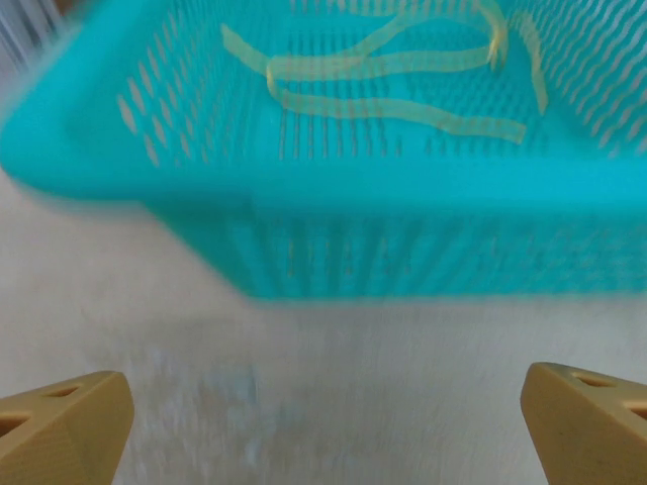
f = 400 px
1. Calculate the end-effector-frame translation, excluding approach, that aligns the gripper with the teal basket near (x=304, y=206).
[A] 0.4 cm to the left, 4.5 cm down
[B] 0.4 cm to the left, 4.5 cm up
B
